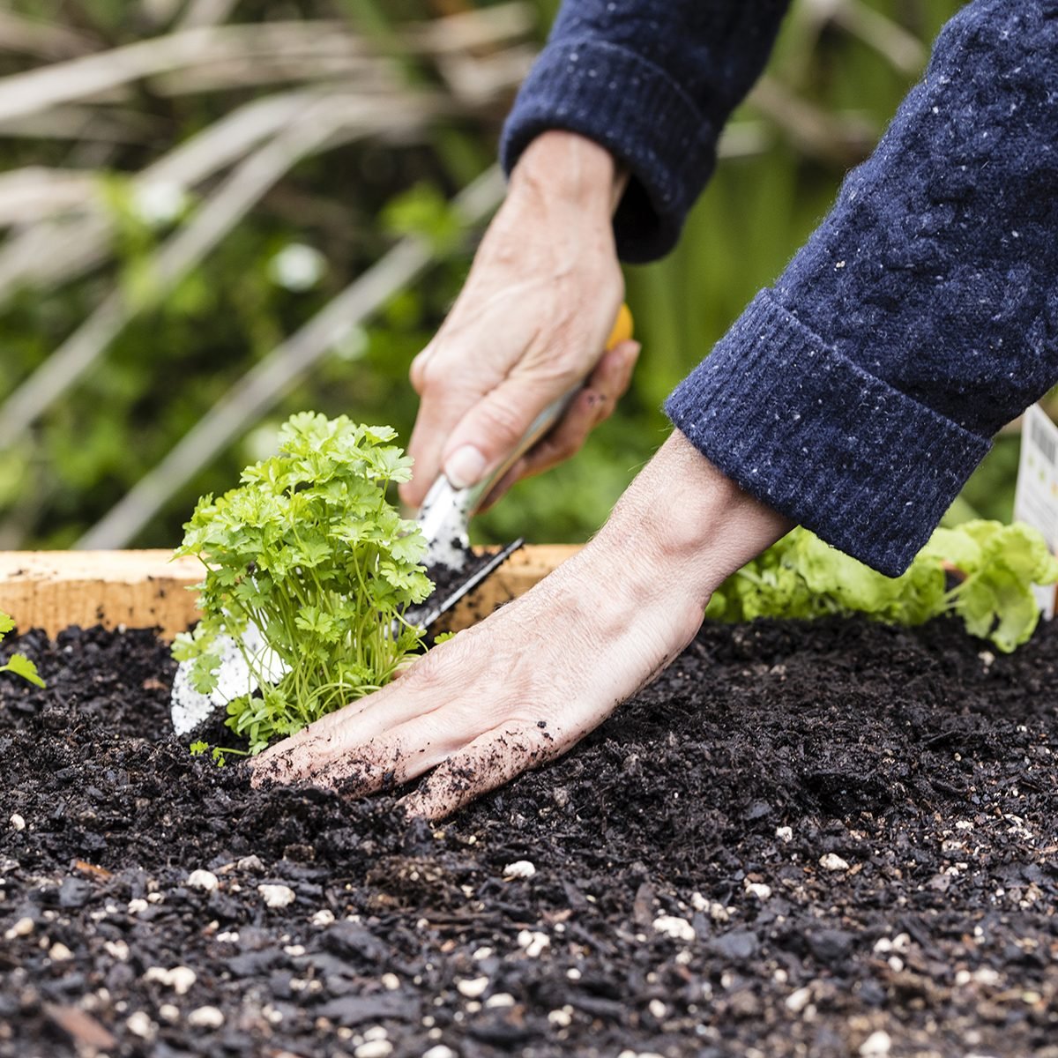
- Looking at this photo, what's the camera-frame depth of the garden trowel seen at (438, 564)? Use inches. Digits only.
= 29.1
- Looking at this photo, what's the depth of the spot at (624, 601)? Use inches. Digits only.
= 24.3
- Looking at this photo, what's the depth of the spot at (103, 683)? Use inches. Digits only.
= 28.3
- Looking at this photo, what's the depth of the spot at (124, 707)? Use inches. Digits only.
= 27.4
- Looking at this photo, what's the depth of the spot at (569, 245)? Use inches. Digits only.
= 30.8
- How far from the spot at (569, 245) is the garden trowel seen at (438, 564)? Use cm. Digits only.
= 15.0
